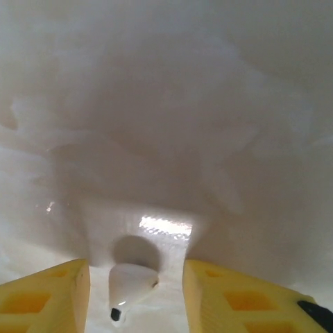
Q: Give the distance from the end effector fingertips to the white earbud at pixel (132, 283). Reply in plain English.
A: I estimate 0.4cm.
